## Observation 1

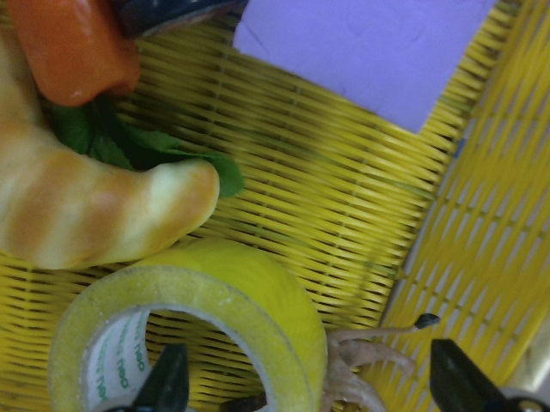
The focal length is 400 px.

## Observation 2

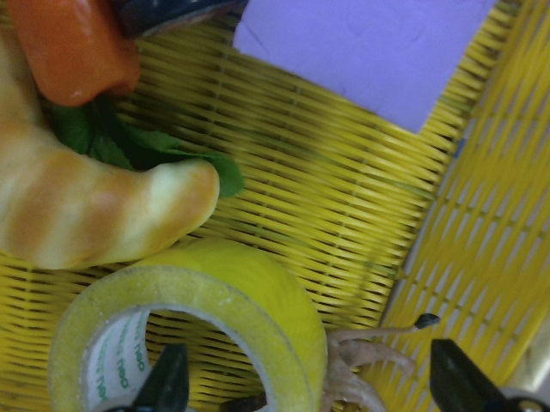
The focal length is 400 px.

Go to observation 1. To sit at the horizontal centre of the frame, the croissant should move right.
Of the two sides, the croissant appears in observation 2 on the left.
